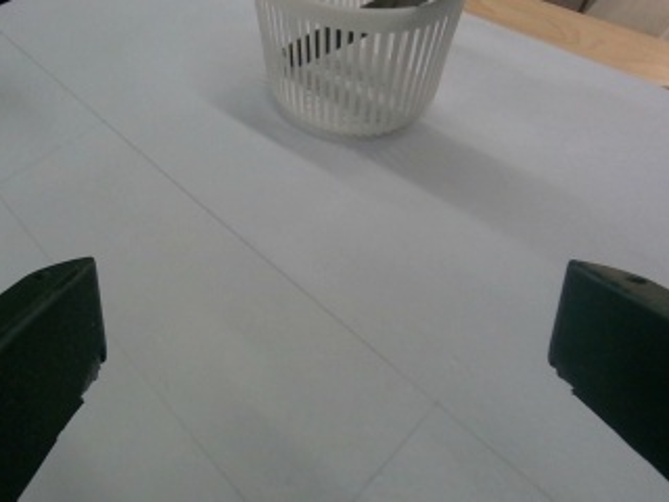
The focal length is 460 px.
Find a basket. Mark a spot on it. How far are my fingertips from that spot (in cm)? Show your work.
Where the fingertips would meet: at (319, 276), depth ≈ 11.2 cm
Basket: at (356, 65), depth ≈ 26.6 cm
Forward = object depth - fingertip depth = 26.6 - 11.2 = 15.4 cm
Right of the fingertips ≈ 3.4 cm
Down from the fingertips ≈ -11.5 cm
Straight-line distance = √(forward² + right² + down²) = √(15.4² + 3.4² + (-11.5)²) = 19.5 cm
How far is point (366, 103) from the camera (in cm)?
28.8
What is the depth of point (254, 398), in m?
0.22
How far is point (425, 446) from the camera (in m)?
0.20
